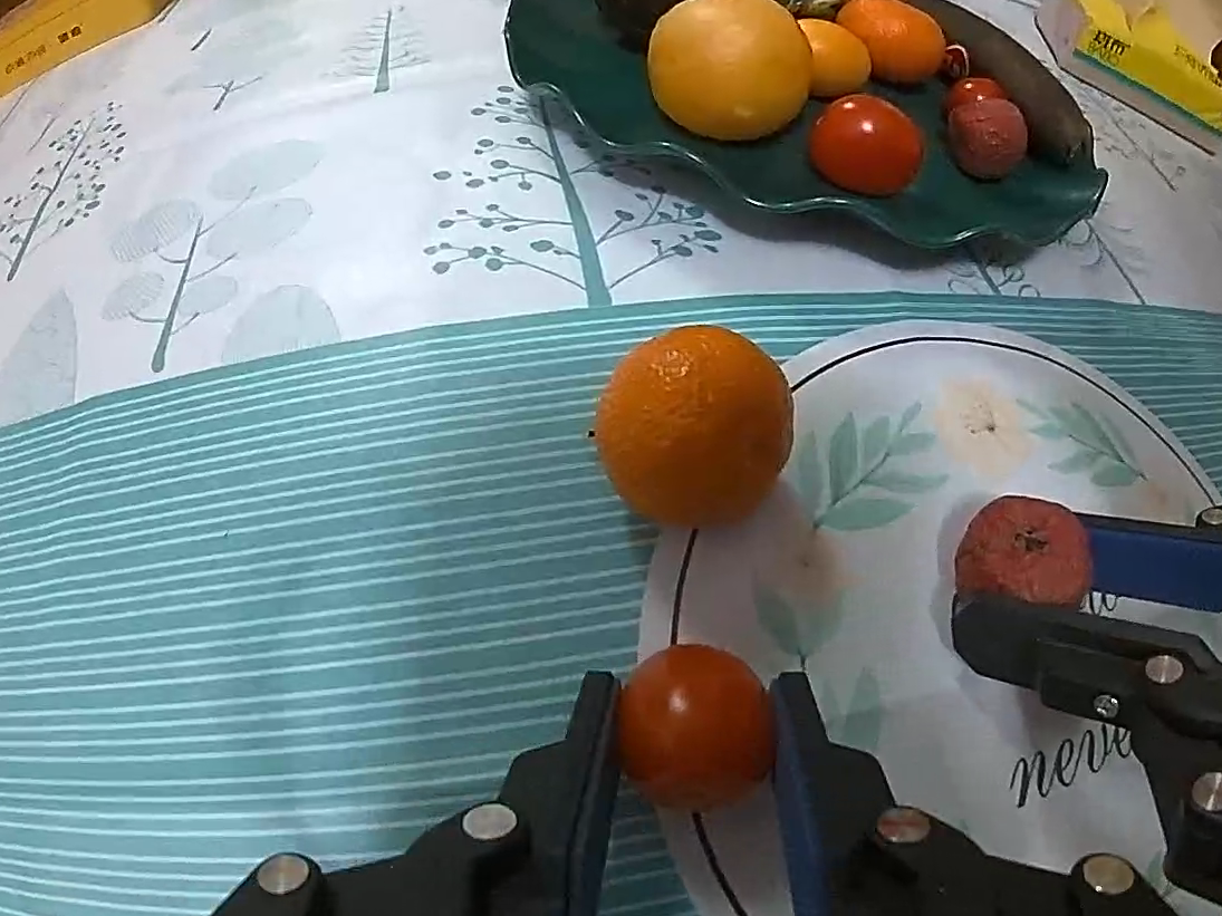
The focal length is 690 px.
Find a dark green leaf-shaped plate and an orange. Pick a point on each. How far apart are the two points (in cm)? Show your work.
Dark green leaf-shaped plate: at (911, 206), depth: about 19.6 cm
Orange: at (694, 423), depth: about 11.9 cm
Difference in the image plane: about 11.0 cm
Depth difference = 19.6 - 11.9 = 7.7 cm
Straight-line distance = sqrt(difference in the image plane^2 + depth difference^2) = sqrt(11.0^2 + 7.7^2) = 13.4 cm
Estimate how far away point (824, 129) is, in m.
0.183
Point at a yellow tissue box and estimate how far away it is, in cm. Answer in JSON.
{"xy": [1152, 46], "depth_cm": 27.1}
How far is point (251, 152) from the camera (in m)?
0.185
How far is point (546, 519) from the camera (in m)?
0.143
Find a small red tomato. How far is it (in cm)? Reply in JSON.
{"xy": [694, 722], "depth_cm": 10.1}
